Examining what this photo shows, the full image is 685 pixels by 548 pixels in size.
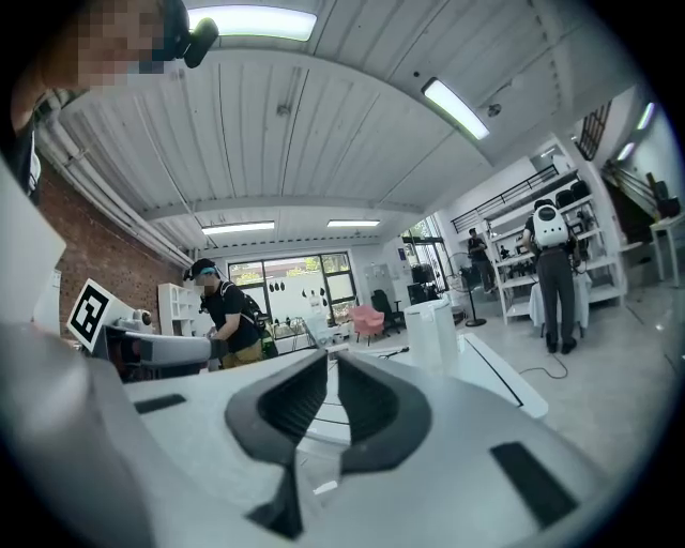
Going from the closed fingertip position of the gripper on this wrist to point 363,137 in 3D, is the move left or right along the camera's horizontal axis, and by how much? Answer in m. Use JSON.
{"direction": "right", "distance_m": 0.355}

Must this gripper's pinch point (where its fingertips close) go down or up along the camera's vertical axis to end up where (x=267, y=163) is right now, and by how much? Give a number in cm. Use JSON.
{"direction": "up", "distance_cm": 143.0}

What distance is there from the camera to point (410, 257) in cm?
472.6

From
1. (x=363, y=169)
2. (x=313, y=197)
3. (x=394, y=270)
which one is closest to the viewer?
(x=363, y=169)

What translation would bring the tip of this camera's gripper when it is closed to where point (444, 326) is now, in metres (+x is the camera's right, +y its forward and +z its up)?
(0.281, 0.239, -0.079)

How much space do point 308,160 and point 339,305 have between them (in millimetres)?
3564

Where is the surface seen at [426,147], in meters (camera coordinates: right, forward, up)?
(1.317, 1.780, 1.815)

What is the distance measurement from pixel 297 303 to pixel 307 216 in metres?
2.303

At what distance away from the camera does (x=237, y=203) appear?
2102mm

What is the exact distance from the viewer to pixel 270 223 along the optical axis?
2.465 metres

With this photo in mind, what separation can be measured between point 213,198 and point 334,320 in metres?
3.830

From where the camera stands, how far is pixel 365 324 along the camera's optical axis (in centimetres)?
339.0

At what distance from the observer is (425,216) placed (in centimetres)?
361.6

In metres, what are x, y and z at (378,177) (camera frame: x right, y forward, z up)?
(0.716, 2.363, 1.580)

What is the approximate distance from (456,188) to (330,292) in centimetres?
394.0

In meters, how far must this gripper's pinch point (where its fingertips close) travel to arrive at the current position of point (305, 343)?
4.156

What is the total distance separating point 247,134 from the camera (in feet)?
4.070

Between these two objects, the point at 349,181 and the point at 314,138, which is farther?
the point at 349,181

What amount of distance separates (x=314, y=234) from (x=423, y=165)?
2.888 meters

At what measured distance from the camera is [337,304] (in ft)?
14.561

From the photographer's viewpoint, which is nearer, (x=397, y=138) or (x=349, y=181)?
(x=397, y=138)

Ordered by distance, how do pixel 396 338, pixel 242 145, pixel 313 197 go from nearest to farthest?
pixel 242 145
pixel 313 197
pixel 396 338

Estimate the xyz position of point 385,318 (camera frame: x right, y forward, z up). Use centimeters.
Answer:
(127.1, 382.2, -110.4)

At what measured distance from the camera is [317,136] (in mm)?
1493

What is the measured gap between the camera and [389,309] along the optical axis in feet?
12.982

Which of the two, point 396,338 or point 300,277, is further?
point 300,277

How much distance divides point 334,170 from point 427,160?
1.501 metres
